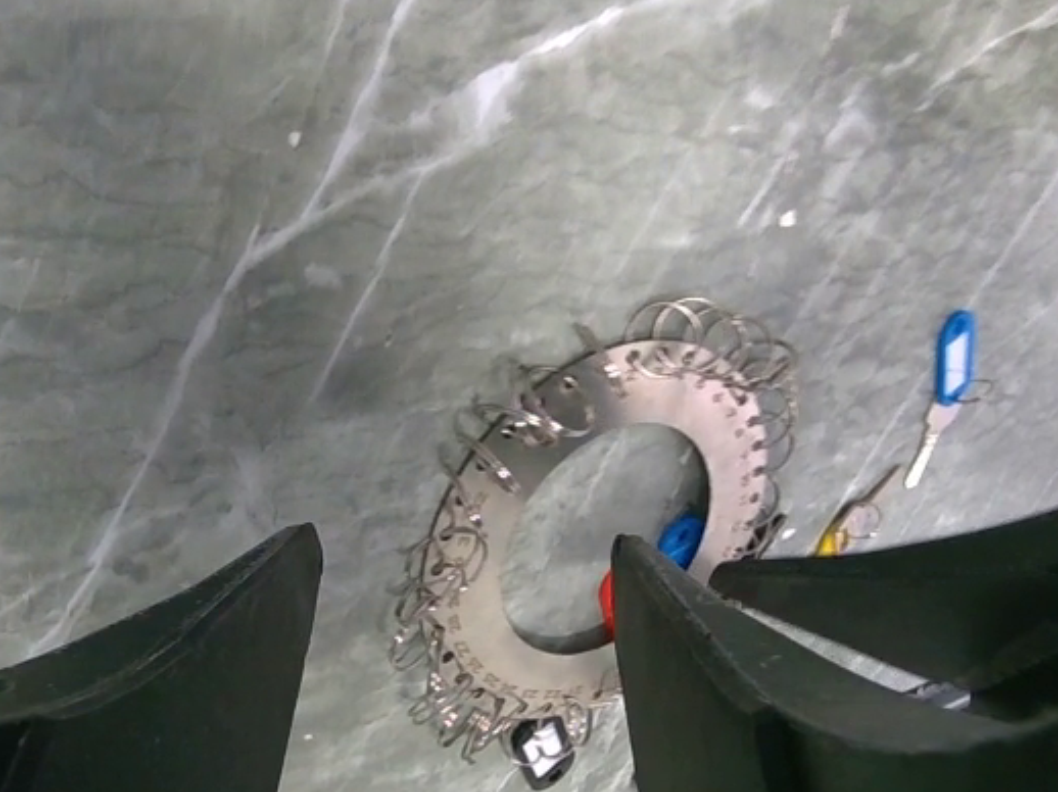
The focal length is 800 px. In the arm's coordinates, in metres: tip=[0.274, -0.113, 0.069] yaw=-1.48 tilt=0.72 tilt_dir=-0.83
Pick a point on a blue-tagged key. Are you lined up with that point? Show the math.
Blue-tagged key: at (956, 343)
Where the gripper would land if it went straight down: (327, 428)
Error right in the image ≈ 0.288 m
Error up in the image ≈ -0.031 m, ignoring height (the point only appears above the landing spot because of the viewpoint)
Image right, in the arm's axes = (cos(yaw), sin(yaw)) = (cos(-1.48), sin(-1.48)) = (0.091, -0.996)
Image up, in the arm's axes = (-sin(yaw), cos(yaw)) = (0.996, 0.091)
Move = error right × image right + error up × image up = 0.288 × (0.091, -0.996) + (-0.031) × (0.996, 0.091) = (-0.005, -0.290) m
Target = tip + move = (0.274, -0.113) + (-0.005, -0.290) = (0.269, -0.403) m
Length of the move = √((-0.005)² + (-0.290)²) = 0.290 m
Lined up (within 0.02 m)? 0.290 ≥ 0.02, so no
